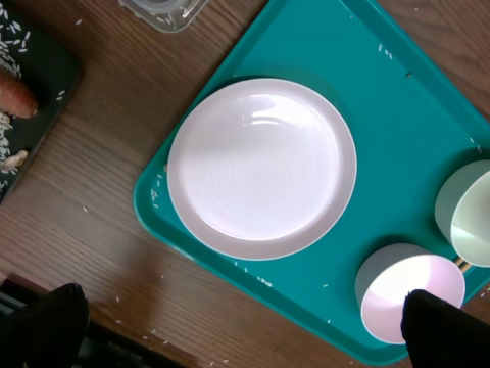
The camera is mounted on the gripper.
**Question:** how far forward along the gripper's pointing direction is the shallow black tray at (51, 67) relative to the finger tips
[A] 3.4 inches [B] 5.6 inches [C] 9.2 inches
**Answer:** C

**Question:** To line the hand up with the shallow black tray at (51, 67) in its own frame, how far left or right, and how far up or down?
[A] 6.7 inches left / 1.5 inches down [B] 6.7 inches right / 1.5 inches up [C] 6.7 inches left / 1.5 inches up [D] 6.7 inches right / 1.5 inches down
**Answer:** C

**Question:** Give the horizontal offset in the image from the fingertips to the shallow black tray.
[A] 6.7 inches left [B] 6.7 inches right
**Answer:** A

